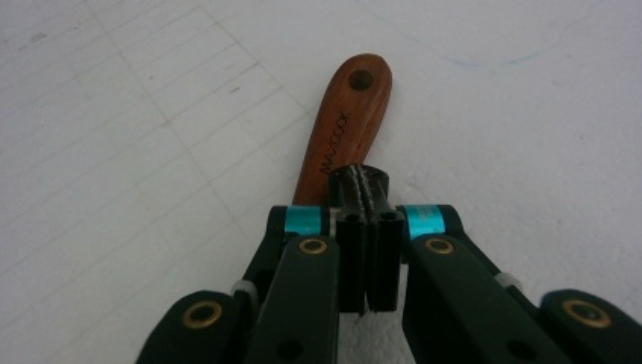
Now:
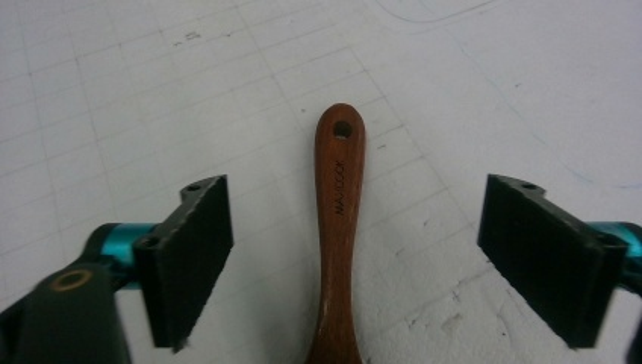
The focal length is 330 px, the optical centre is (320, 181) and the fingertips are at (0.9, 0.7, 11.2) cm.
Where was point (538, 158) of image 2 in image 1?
[412, 56]
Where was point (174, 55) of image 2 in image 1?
[18, 59]
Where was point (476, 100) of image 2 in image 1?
[338, 20]
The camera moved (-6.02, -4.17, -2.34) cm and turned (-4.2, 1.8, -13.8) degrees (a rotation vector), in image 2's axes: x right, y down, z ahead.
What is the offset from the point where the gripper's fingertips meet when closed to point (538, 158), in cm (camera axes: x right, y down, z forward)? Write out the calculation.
In image 1: (412, 56)
Lens distortion: small
Without the rotation = (412, 56) rotated by (4.2, -1.8, 13.8) degrees = (434, 54)
Shift in x = 434 - 538 = -104 px
Pixels from centre = 434 - 320 = 114 px
Depth = (focal length * move right - pixels from centre * move ahead) / shift = (330 * (-6.02) - 114 * (-2.34)) / (-104) = (-1986.6 - (-266.76)) / (-104) = -1719.84 / (-104) = 16.5 cm
Right of the camera = (x - centre x) * depth / focal length = (538 - 320) * 16.5 / 330 = 10.9 cm
Down from the camera = (y - centre y) * depth / focal length = (158 - 181) * 16.5 / 330 = -1.1 cm
From the fingertips = (right, down, depth) - fingertips = (10.9, -1.1, 16.5) - (0.9, 0.7, 11.2) = (10.0, -1.8, 5.3) cm
Between the fingers? no
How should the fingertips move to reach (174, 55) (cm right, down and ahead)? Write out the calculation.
In image 1: (18, 59)
Lens distortion: small
Without the rotation = (18, 59) rotated by (4.2, -1.8, 13.8) degrees = (30, -49)
Shift in x = 30 - 174 = -144 px
Pixels from centre = 30 - 320 = -290 px
Depth = (focal length * move right - pixels from centre * move ahead) / shift = (330 * (-6.02) - (-290) * (-2.34)) / (-144) = (-1986.6 - 678.6) / (-144) = -2665.2 / (-144) = 18.5 cm
Right of the camera = (x - centre x) * depth / focal length = (174 - 320) * 18.5 / 330 = -8.2 cm
Down from the camera = (y - centre y) * depth / focal length = (55 - 181) * 18.5 / 330 = -7.1 cm
From the fingertips = (right, down, depth) - fingertips = (-8.2, -7.1, 18.5) - (0.9, 0.7, 11.2) = (-9.1, -7.8, 7.3) cm
Between the fingers? no
